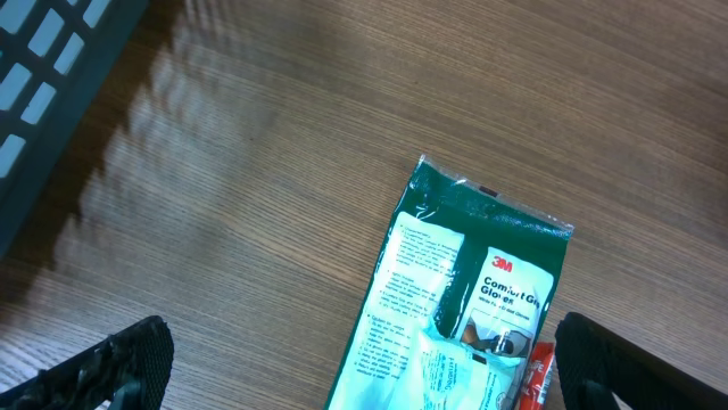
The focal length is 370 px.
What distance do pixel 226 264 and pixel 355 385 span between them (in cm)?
12.4

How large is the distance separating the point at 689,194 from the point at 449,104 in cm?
22.0

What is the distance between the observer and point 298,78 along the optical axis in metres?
0.30

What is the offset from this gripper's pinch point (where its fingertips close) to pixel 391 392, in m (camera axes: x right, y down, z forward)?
(0.018, 0.090, 0.149)

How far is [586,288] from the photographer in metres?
0.29

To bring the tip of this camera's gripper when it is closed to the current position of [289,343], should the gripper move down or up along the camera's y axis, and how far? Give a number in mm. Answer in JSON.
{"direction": "down", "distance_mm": 64}

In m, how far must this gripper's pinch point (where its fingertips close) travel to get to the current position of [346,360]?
0.17

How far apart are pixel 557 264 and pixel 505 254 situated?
0.153 feet

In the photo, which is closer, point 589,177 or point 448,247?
point 448,247

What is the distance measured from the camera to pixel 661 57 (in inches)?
13.10

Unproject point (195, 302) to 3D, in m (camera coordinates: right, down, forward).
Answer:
(-0.122, 0.069, 0.263)

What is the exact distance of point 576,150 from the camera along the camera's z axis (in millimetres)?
309

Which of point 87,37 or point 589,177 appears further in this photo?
point 589,177

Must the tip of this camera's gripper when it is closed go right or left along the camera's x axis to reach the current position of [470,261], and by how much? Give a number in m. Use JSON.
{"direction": "right", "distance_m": 0.077}

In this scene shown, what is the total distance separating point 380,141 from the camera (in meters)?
0.30

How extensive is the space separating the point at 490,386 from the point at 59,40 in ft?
1.14

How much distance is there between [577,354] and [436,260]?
0.19 meters

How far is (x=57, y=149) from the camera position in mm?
267

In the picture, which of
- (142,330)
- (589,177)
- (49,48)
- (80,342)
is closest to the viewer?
(142,330)

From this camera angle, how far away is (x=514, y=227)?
282mm

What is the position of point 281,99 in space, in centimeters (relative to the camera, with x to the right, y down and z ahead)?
(-6.7, -8.5, 29.5)

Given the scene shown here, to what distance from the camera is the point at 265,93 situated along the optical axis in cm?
29.4

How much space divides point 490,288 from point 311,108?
195 mm

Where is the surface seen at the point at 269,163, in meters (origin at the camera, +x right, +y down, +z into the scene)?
(-0.074, -0.033, 0.285)

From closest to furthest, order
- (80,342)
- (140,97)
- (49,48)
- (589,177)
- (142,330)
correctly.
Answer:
(142,330)
(49,48)
(80,342)
(140,97)
(589,177)

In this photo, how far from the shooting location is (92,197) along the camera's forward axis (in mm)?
269

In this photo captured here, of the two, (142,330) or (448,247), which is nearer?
(142,330)
